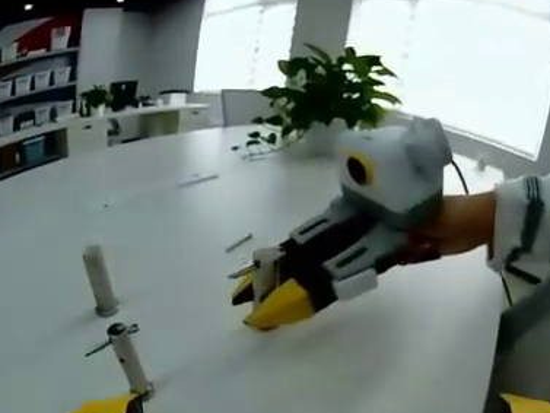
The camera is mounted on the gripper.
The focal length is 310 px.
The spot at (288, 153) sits 93.1 centimeters from the camera.
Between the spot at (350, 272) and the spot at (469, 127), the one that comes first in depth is the spot at (350, 272).
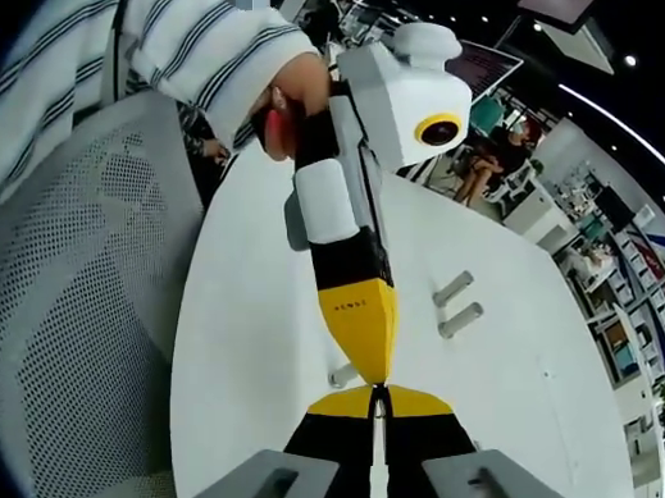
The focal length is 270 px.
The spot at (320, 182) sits 10.3 centimeters from the camera.
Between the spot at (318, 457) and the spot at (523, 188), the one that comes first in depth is the spot at (318, 457).
